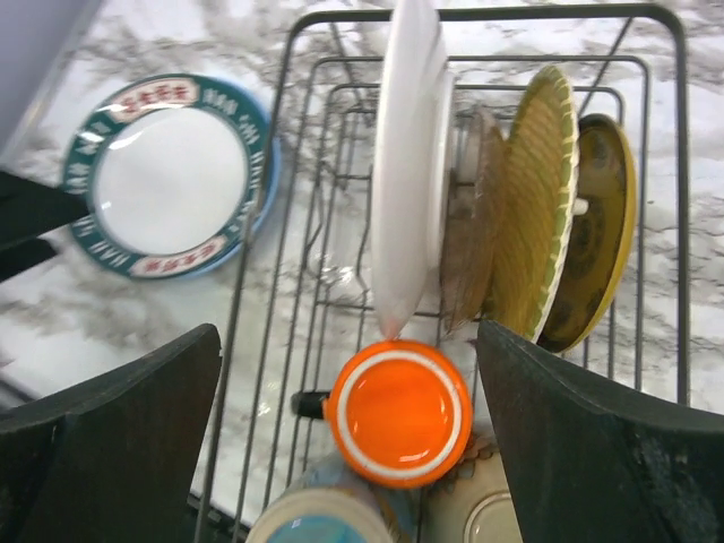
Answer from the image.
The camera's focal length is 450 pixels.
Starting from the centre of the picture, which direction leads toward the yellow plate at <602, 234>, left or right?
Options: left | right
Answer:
right
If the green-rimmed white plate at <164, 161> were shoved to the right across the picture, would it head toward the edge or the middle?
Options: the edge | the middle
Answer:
the middle
